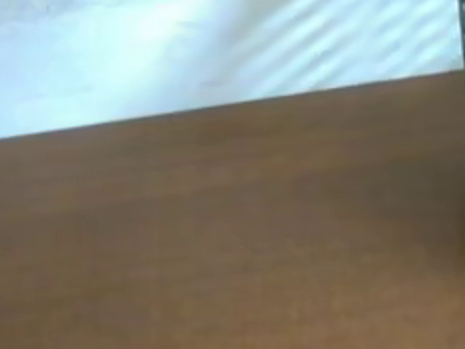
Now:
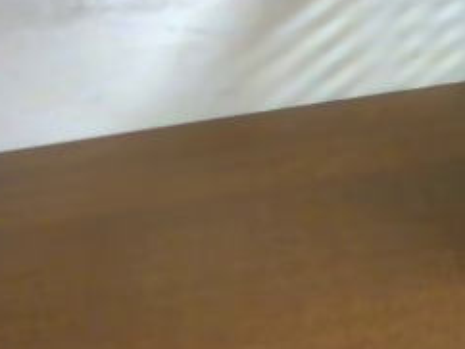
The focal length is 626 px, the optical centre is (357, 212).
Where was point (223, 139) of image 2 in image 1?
[211, 129]
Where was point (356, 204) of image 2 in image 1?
[338, 198]
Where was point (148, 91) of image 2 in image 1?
[137, 81]
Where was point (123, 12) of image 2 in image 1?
[112, 6]
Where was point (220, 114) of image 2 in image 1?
[207, 103]
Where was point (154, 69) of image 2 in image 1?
[143, 61]
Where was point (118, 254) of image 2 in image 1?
[114, 246]
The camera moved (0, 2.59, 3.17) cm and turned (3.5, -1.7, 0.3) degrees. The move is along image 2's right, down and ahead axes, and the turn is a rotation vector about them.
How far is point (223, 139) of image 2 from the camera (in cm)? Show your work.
Same point in image 1: (211, 129)
Lens distortion: small
Without the rotation = (211, 129) rotated by (-3.5, 1.7, -0.3) degrees = (231, 169)
Parallax in y = 169 − 139 = 30 px
Pixels from centre = 169 − 212 = -43 px
Depth = (focal length × move down − pixels from centre × move ahead) / parallax = (626 × 2.59 − (-43) × 3.17) / 30 = (1621.34 − (-136.31)) / 30 = 1757.65 / 30 = 58.6 cm
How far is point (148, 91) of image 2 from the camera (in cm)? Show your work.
Same point in image 1: (137, 81)
Lens distortion: small
Without the rotation = (137, 81) rotated by (-3.5, 1.7, -0.3) degrees = (159, 123)
Parallax in y = 123 − 91 = 32 px
Pixels from centre = 123 − 212 = -89 px
Depth = (focal length × move down − pixels from centre × move ahead) / parallax = (626 × 2.59 − (-89) × 3.17) / 32 = (1621.34 − (-282.13)) / 32 = 1903.47 / 32 = 59.5 cm
